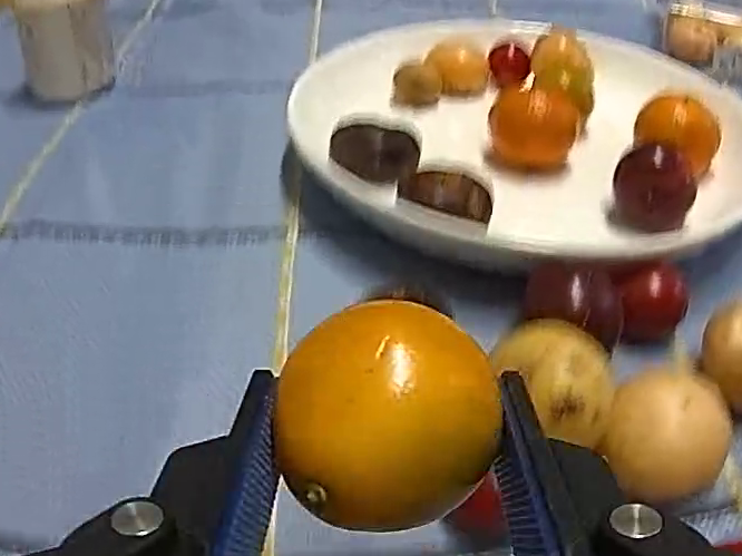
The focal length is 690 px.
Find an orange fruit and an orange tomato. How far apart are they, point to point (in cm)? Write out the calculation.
Orange fruit: at (388, 415), depth ≈ 9.6 cm
Orange tomato: at (537, 124), depth ≈ 33.2 cm
Offset in the image plane ≈ 10.4 cm
Depth offset = 33.2 - 9.6 = 23.6 cm
Distance = sqrt(offset in the image plane^2 + depth offset^2) = sqrt(10.4^2 + 23.6^2) = 25.8 cm
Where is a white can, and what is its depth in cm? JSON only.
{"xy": [60, 2], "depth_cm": 39.5}
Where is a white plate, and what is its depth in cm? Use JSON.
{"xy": [562, 214], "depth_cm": 32.0}
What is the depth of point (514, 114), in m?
0.335
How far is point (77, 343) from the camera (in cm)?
25.5
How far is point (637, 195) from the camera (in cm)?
29.3
